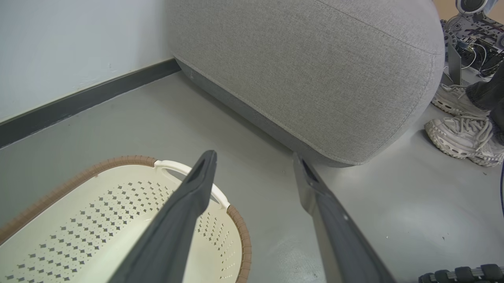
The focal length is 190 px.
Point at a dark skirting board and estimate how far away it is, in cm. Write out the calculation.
Position in the image: (78, 103)
Edge pixels: (82, 90), (90, 107)
Size in the image = √((90 − 82)² + (107 − 90)²) = 19 px
True size ≈ 4.4 cm
Depth = focal length × true size / size in the image = 190 × 4.4 / 19 = 44.0 cm
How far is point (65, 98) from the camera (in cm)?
41.5
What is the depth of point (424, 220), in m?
0.47
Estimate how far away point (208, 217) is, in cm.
29.8
